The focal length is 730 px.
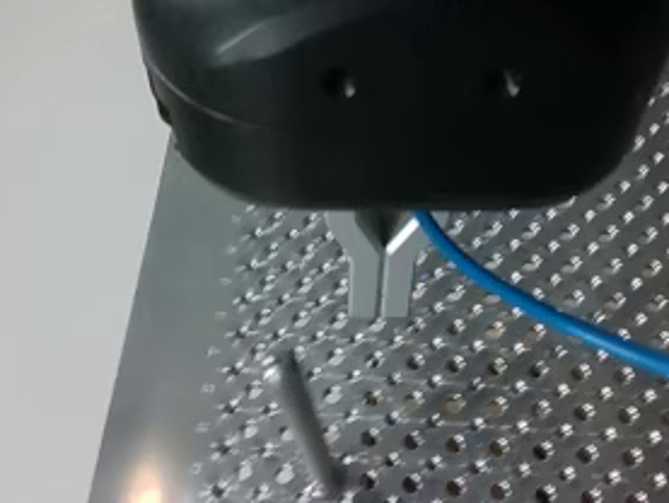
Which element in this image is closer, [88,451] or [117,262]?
[88,451]

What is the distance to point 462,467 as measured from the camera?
13.48 inches

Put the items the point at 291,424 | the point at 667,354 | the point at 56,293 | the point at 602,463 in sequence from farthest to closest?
1. the point at 56,293
2. the point at 667,354
3. the point at 602,463
4. the point at 291,424

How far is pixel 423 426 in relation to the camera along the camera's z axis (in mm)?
353

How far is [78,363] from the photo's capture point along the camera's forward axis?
38.3 cm

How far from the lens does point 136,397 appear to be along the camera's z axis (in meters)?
0.369

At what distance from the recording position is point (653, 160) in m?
0.417

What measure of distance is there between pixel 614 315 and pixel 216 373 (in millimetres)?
204

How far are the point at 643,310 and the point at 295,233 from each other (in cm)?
18.5

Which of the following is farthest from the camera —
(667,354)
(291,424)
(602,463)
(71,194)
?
(71,194)

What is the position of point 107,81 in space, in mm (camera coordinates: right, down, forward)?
(-148, -111, 478)

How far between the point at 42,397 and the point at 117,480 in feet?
0.208

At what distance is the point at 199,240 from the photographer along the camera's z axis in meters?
0.410

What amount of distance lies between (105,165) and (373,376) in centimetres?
21.0

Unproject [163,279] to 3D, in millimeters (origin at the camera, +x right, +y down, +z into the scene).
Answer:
(-94, 15, 400)

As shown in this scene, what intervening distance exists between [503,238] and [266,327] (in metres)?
0.136

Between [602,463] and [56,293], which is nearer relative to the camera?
[602,463]

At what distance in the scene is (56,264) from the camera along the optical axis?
0.413 metres

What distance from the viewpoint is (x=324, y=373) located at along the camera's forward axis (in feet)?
1.209

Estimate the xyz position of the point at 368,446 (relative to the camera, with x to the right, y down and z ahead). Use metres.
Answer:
(0.016, 0.093, 0.350)

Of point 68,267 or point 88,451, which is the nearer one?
point 88,451

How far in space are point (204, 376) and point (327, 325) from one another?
2.68 inches

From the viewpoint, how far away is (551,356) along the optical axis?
36.8 centimetres
